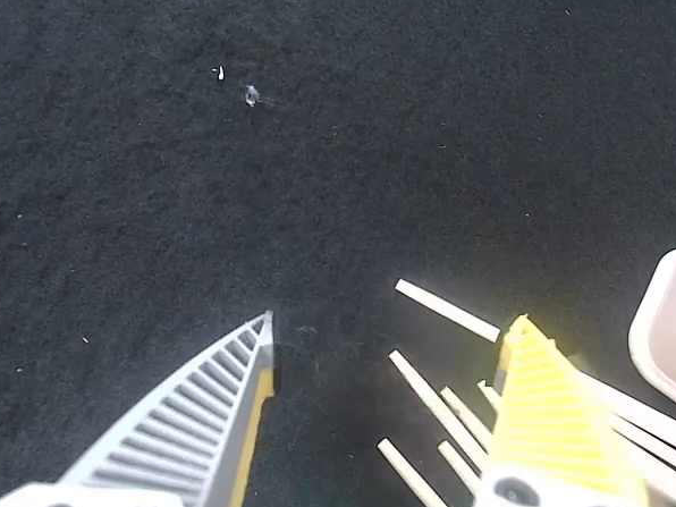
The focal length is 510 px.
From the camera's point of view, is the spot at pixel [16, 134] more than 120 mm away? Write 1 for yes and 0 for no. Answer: 1
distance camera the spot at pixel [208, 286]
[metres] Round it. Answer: 0.20 m
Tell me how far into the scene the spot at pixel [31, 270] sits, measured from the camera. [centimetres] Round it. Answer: 19 cm
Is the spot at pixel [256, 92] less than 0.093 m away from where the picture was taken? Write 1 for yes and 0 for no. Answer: 0
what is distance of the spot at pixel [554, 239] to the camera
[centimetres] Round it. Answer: 23 cm
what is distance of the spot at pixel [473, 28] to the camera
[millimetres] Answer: 264 mm
